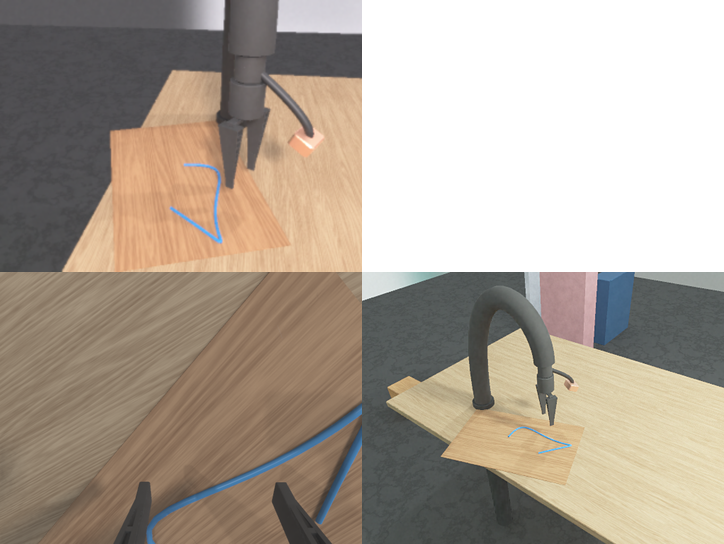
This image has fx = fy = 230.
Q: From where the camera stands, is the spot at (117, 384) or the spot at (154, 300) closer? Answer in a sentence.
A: Between the spot at (117, 384) and the spot at (154, 300), the one more in the foreground is the spot at (154, 300).
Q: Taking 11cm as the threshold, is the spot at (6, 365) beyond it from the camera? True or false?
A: True.
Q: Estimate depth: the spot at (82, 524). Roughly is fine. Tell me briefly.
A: The spot at (82, 524) is at a depth of 20cm.
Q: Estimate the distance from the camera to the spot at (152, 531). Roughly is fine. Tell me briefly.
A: The depth of the spot at (152, 531) is 21cm.
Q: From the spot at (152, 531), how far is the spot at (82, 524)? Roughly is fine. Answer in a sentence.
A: The Euclidean distance from the spot at (152, 531) to the spot at (82, 524) measures 6cm.
